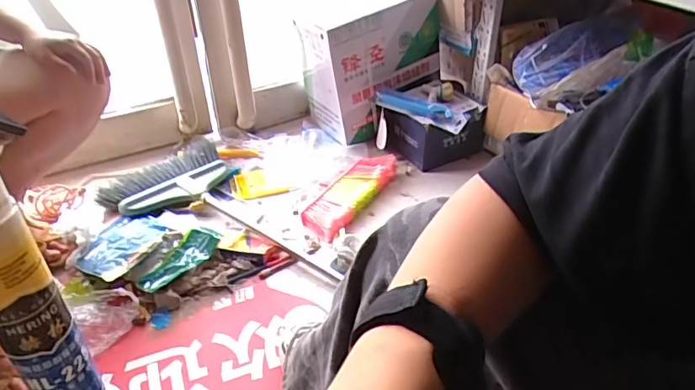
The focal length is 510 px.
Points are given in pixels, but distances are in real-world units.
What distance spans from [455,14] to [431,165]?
0.402 meters

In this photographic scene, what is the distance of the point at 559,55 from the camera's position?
116.8 centimetres

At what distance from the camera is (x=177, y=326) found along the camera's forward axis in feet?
3.172

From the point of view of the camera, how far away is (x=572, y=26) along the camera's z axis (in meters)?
1.227

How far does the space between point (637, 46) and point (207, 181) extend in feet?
3.338

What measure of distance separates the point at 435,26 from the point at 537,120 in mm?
407

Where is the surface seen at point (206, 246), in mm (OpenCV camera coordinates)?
(-302, 111, 1098)

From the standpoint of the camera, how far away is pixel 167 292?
3.309 feet

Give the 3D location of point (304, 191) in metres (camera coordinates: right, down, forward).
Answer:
(-0.110, -0.010, 1.297)

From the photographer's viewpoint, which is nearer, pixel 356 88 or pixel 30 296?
pixel 30 296

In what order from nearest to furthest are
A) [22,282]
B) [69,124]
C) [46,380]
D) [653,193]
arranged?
1. [653,193]
2. [22,282]
3. [46,380]
4. [69,124]

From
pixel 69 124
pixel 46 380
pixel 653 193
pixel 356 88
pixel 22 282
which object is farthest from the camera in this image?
pixel 356 88

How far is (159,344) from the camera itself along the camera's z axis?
3.072 feet

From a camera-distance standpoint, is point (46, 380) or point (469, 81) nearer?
point (46, 380)

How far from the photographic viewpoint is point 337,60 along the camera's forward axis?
128.0 centimetres

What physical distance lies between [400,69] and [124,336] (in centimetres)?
95.3

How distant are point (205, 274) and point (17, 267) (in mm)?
732

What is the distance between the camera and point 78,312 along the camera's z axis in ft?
3.199

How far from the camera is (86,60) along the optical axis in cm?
94.0

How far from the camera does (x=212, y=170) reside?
4.415 feet

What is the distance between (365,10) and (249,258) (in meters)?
0.953

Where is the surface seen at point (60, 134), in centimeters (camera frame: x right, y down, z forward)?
(-57.1, -12.0, 101.9)

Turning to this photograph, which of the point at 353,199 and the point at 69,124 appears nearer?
the point at 69,124
